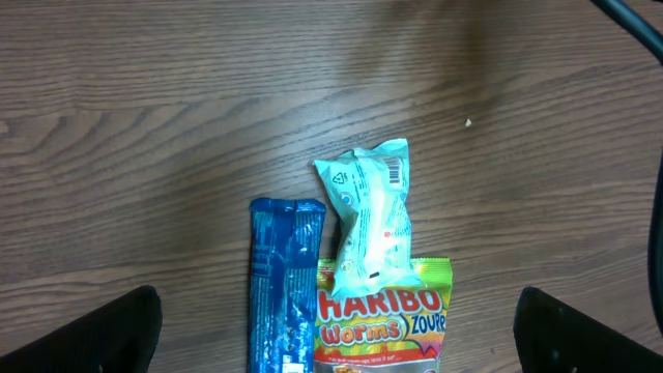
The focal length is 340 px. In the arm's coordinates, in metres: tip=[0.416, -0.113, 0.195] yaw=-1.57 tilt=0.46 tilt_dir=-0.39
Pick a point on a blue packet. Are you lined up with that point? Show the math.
Blue packet: at (288, 219)
Spot straight below the gripper: (290, 221)
Gap right in the image ≈ -0.001 m
Gap up in the image ≈ 0.002 m
Image right, in the arm's axes = (cos(yaw), sin(yaw)) = (cos(-1.57), sin(-1.57)) = (0.001, -1.000)
Image up, in the arm's axes = (-sin(yaw), cos(yaw)) = (1.000, 0.001)
Move = gap right × image right + gap up × image up = -0.001 × (0.001, -1.000) + 0.002 × (1.000, 0.001) = (0.002, 0.001) m
Target = tip + move = (0.416, -0.113) + (0.002, 0.001) = (0.418, -0.112) m
Length of the move = √(0.002² + 0.001²) = 0.002 m
Lined up (within 0.02 m)? 0.002 < 0.02, so yes
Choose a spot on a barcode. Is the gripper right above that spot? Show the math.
Barcode: at (392, 162)
Spot straight below the gripper: (290, 221)
Gap right in the image ≈ 0.082 m
Gap up in the image ≈ 0.050 m
Image right, in the arm's axes = (cos(yaw), sin(yaw)) = (cos(-1.57), sin(-1.57)) = (0.001, -1.000)
Image up, in the arm's axes = (-sin(yaw), cos(yaw)) = (1.000, 0.001)
Move = gap right × image right + gap up × image up = 0.082 × (0.001, -1.000) + 0.050 × (1.000, 0.001) = (0.050, -0.082) m
Target = tip + move = (0.416, -0.113) + (0.050, -0.082) = (0.466, -0.195) m
Length of the move = √(0.050² + (-0.082)²) = 0.096 m
Lined up (within 0.02 m)? 0.096 ≥ 0.02, so no
